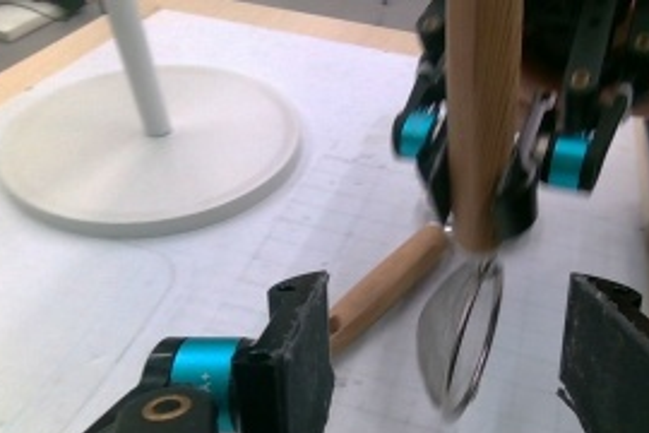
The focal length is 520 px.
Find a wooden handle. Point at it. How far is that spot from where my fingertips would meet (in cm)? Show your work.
Where the fingertips would meet: at (444, 317), depth ≈ 11.2 cm
Wooden handle: at (417, 258), depth ≈ 30.3 cm
Ahead = object depth − fingertip depth = 30.3 − 11.2 = 19.1 cm
Right of the fingertips ≈ 0.2 cm
Down from the fingertips ≈ -2.3 cm
Straight-line distance = √(ahead² + right² + down²) = √(19.1² + 0.2² + (-2.3)²) = 19.2 cm
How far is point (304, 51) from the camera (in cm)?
51.3
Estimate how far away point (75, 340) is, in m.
0.270
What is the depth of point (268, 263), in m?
0.317
